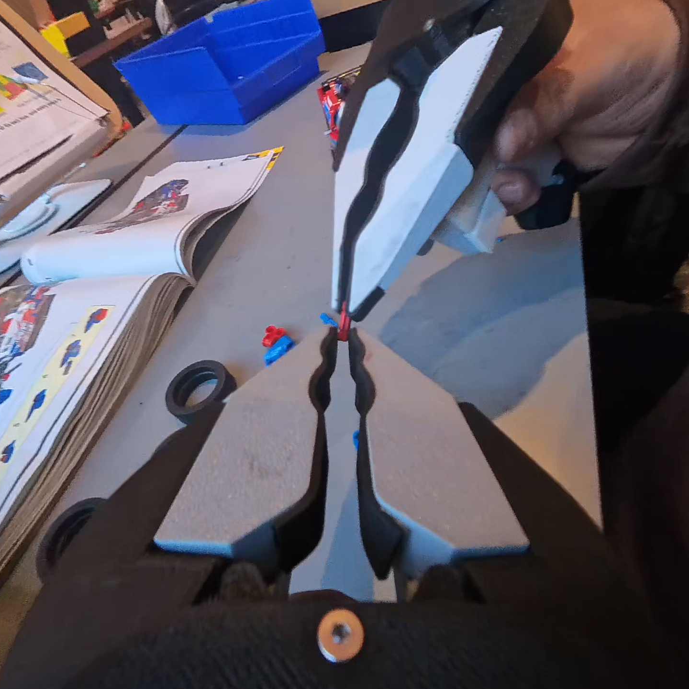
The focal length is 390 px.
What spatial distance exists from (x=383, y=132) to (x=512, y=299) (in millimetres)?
130

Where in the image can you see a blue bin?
(228, 66)

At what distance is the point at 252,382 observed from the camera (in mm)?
102

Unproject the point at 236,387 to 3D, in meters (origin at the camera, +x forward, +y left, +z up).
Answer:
(0.248, 0.069, -0.029)

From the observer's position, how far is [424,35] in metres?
0.153

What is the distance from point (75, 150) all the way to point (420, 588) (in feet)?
2.060

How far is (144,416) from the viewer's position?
0.836 ft

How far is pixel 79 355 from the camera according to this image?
26.6 cm

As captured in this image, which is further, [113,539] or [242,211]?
[242,211]

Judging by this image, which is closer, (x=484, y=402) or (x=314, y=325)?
(x=484, y=402)

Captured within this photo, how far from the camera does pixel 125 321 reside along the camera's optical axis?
0.279m

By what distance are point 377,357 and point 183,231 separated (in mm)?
284

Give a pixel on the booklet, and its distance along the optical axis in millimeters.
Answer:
[35,379], 263 millimeters

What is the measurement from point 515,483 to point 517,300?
184 millimetres

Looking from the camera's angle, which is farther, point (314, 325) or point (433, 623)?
point (314, 325)

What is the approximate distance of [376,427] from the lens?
0.286 feet

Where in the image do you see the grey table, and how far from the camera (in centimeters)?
[283,255], 33.9 centimeters

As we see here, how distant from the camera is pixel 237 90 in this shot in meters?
0.565

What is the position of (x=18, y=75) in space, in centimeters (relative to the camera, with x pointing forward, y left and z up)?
(50.1, 40.2, 33.0)

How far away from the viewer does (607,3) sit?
158 mm
